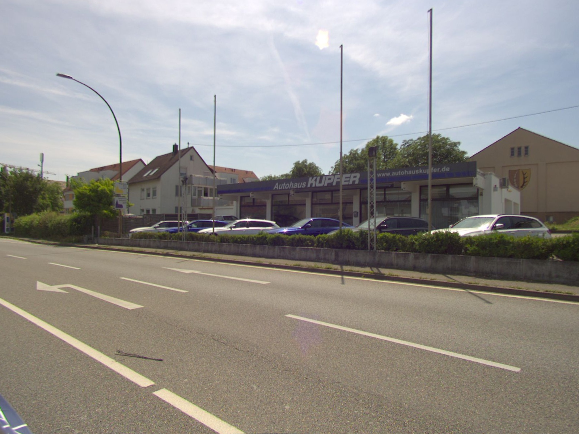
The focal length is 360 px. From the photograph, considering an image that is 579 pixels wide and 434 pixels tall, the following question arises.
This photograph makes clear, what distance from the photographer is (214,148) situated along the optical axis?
16.9 metres

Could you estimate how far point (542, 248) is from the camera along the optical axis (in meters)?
8.05

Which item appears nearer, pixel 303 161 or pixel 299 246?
pixel 299 246

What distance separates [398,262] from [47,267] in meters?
11.5

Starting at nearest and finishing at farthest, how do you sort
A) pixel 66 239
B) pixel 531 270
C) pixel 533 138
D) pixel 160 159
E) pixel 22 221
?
pixel 531 270
pixel 66 239
pixel 22 221
pixel 533 138
pixel 160 159

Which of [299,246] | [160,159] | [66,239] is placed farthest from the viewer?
[160,159]

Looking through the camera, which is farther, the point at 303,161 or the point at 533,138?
the point at 303,161

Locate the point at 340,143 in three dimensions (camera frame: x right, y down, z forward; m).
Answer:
(1.72, -2.42, 12.32)

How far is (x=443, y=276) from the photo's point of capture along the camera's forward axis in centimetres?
878

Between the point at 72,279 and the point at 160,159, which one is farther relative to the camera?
the point at 160,159

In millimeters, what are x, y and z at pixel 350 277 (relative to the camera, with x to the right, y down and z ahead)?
(1553, 1519, 9340)

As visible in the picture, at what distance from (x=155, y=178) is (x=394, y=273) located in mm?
43429

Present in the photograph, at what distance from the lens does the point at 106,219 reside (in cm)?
2610

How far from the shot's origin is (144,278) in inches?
377

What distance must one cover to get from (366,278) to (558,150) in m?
48.4

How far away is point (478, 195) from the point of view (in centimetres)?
2029

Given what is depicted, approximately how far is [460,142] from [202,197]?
33.0 m

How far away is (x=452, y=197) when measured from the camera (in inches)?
843

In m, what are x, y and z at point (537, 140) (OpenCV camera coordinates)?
(31.07, -9.27, 46.41)

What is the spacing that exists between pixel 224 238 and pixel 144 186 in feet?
128

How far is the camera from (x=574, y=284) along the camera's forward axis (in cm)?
761

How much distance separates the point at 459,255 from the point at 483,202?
12762 mm

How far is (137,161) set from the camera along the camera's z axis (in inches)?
2630
